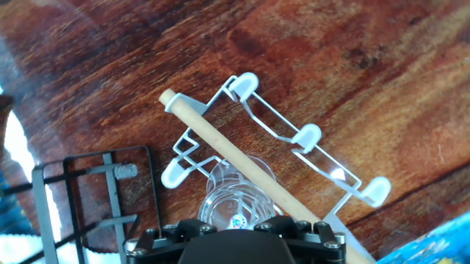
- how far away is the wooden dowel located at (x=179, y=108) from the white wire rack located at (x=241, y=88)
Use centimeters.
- 6 cm.
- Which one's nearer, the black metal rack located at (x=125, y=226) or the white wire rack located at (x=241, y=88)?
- The white wire rack.
